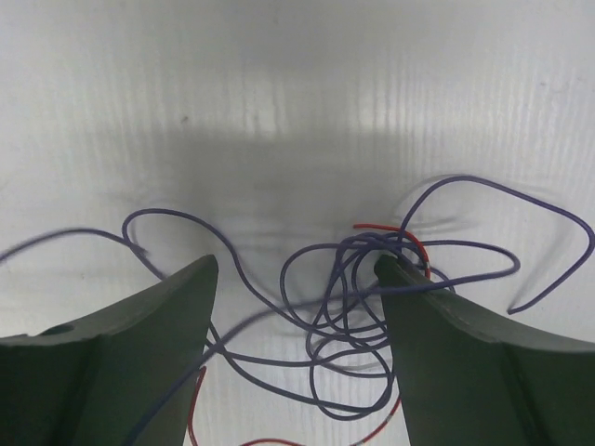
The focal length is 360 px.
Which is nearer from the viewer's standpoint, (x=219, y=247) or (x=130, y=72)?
(x=130, y=72)

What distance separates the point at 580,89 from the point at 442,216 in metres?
0.06

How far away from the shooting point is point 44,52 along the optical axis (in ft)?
0.42

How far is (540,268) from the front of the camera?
0.15m

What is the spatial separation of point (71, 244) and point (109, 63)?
0.08 meters

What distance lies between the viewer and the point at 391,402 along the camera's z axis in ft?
0.58

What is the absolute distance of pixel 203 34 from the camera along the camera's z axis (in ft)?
0.41

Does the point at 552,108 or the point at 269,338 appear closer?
the point at 552,108

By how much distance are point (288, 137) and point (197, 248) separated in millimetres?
60

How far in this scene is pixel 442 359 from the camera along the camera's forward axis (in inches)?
3.37

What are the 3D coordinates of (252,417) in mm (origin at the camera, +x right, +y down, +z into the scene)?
(-23, 96, 182)

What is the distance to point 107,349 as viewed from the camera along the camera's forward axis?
6.7 cm

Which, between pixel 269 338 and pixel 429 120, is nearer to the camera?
pixel 429 120

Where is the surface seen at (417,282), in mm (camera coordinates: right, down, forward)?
(37, 17, 111)

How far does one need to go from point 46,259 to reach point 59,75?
0.08m

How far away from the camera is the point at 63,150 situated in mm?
140

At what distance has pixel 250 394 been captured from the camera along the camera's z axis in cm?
17.7

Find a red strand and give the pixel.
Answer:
[390,229]
